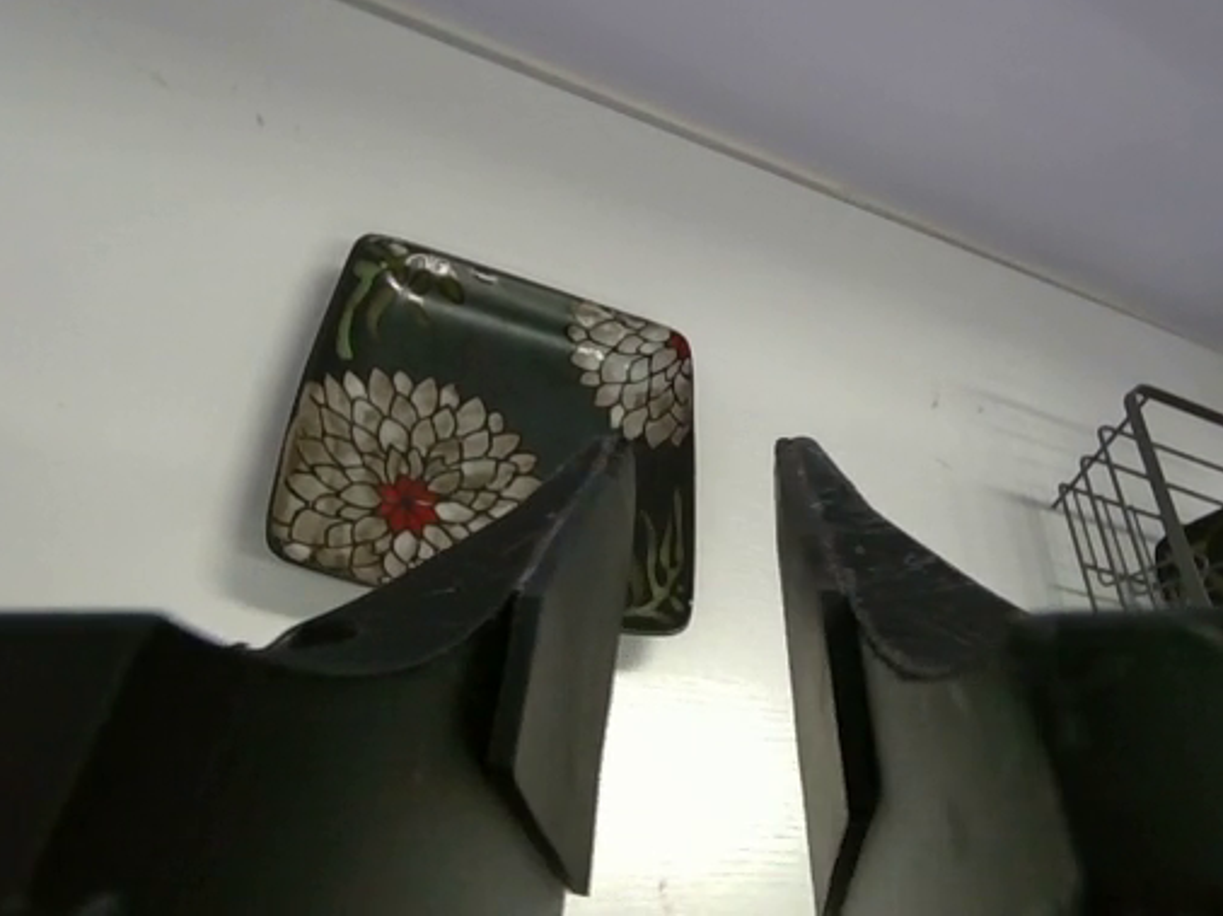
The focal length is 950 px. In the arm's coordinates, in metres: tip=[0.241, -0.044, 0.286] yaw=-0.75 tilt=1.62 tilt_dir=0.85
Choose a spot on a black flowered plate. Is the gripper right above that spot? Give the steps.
Black flowered plate: pixel (458, 378)
Spot straight below the gripper: (353, 865)
Gap right in the image ≈ -0.008 m (measured parallel to the ground, though from here the point appears right of the landing spot)
Gap up in the image ≈ 0.213 m
Image right, in the arm's axes = (cos(yaw), sin(yaw)) = (cos(-0.75), sin(-0.75)) = (0.732, -0.682)
Image up, in the arm's axes = (-sin(yaw), cos(yaw)) = (0.682, 0.732)
Move = gap right * image right + gap up * image up = -0.008 * (0.732, -0.682) + 0.213 * (0.682, 0.732) = (0.139, 0.161) m
New position = tip + move = (0.241, -0.044) + (0.139, 0.161) = (0.380, 0.117) m
Distance to move = sqrt(0.139^2 + 0.161^2) = 0.213 m
Lined up (within 0.02 m)? 0.213 >= 0.02, so no
